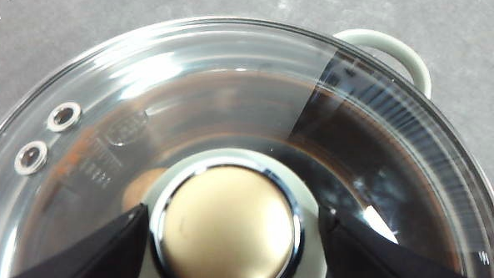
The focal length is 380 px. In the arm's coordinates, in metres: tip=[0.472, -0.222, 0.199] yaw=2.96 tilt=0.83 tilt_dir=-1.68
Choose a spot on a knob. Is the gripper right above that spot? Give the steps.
Knob: at (226, 233)
Going straight down, the gripper lands at: (233, 214)
Error right in the image ~ -0.001 m
Error up in the image ~ -0.009 m
Image right, in the arm's axes = (cos(yaw), sin(yaw)) = (cos(2.96), sin(2.96)) = (-0.984, 0.181)
Image up, in the arm's axes = (-sin(yaw), cos(yaw)) = (-0.181, -0.984)
Move = error right * image right + error up * image up = -0.001 * (-0.984, 0.181) + (-0.009) * (-0.181, -0.984) = (0.003, 0.009) m
Goal = tip + move = (0.472, -0.222) + (0.003, 0.009) = (0.475, -0.213) m
Distance to move = sqrt(0.003**2 + 0.009**2) = 0.009 m
Lined up (within 0.02 m)? 0.009 < 0.02, so yes
